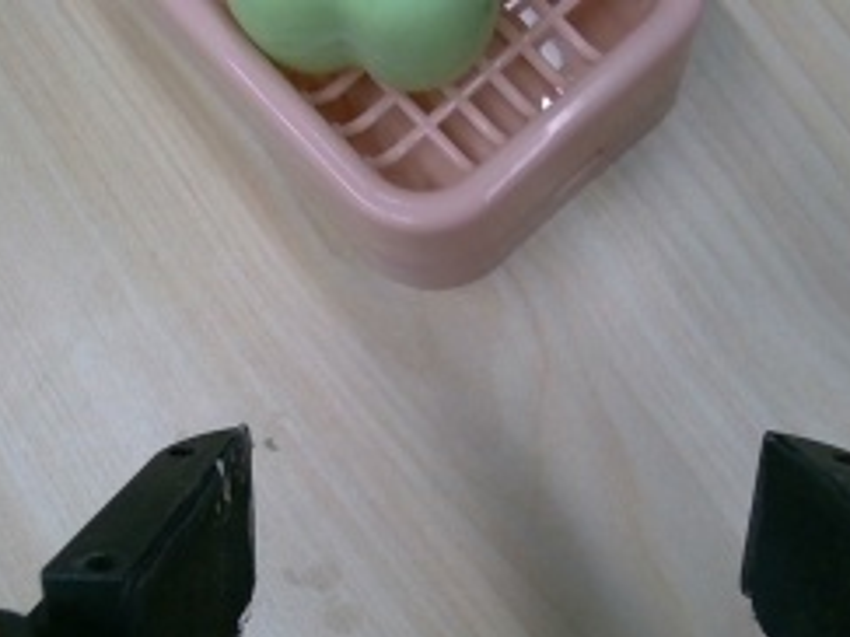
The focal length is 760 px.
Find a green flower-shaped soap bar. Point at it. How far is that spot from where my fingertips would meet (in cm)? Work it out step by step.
Where the fingertips would meet: at (485, 463), depth ≈ 11.2 cm
Green flower-shaped soap bar: at (414, 40), depth ≈ 13.1 cm
Forward = object depth − fingertip depth = 13.1 − 11.2 = 1.9 cm
Right of the fingertips ≈ -1.1 cm
Down from the fingertips ≈ -7.2 cm
Total distance = √(forward² + right² + down²) = √(1.9² + (-1.1)² + (-7.2)²) = 7.5 cm
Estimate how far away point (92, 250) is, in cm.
17.8
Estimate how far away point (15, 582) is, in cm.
17.2
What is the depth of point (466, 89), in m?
0.158
